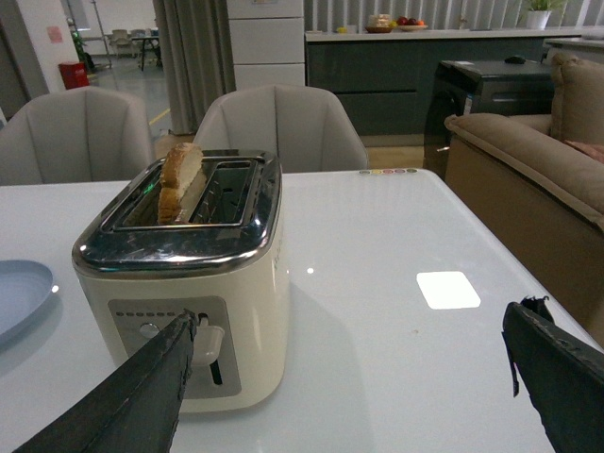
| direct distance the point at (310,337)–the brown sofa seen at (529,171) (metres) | 1.04 |
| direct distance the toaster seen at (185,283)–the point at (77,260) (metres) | 0.08 |
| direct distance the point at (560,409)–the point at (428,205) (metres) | 0.68 |
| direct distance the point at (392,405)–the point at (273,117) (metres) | 0.86 |
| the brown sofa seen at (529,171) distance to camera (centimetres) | 116 |
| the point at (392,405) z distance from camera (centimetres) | 37 |
